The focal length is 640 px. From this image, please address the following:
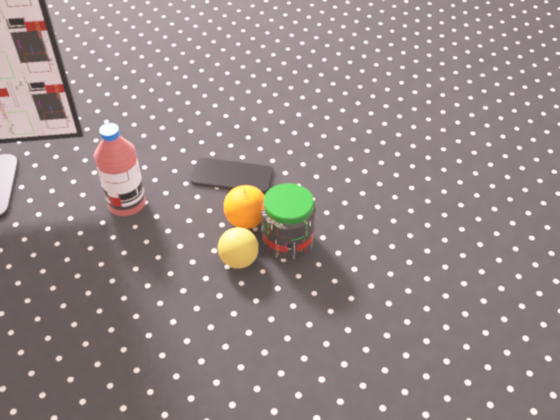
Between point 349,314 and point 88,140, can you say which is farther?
point 88,140

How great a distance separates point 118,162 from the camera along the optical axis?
1.067 m

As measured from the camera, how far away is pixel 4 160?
1239 millimetres

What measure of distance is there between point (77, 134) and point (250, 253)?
381 mm

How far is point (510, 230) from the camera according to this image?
44.75 inches

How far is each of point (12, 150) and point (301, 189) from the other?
24.05 inches

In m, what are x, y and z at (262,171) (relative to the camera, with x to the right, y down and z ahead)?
(-0.034, -0.072, 1.223)

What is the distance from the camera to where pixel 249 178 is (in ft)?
3.971

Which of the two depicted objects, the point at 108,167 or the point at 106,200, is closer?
the point at 108,167

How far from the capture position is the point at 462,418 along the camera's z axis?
89.8 centimetres

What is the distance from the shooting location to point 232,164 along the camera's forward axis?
4.062 feet

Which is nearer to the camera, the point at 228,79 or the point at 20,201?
the point at 20,201

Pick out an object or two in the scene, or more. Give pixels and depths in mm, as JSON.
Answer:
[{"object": "ball", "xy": [238, 248], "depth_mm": 1029}, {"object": "jar", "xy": [288, 220], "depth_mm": 1017}, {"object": "bottle", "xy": [119, 172], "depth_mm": 1079}, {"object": "phone", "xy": [231, 174], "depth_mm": 1218}]

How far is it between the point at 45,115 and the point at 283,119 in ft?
1.570

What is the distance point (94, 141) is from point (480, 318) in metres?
0.807

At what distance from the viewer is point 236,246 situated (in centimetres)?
103.0

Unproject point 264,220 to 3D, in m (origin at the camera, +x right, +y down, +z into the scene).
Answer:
(-0.025, 0.018, 1.046)

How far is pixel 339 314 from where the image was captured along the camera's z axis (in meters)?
1.014
